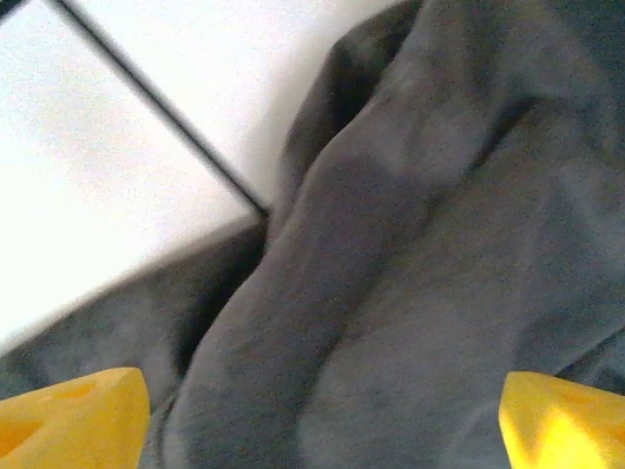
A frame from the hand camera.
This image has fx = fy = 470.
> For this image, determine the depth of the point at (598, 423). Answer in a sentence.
The point at (598, 423) is at a depth of 6.9 cm.
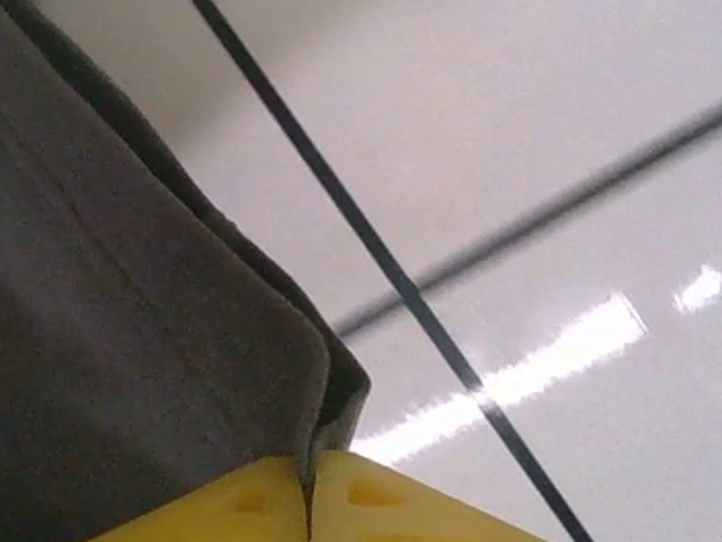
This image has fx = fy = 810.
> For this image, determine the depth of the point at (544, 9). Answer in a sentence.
The point at (544, 9) is at a depth of 15.3 cm.
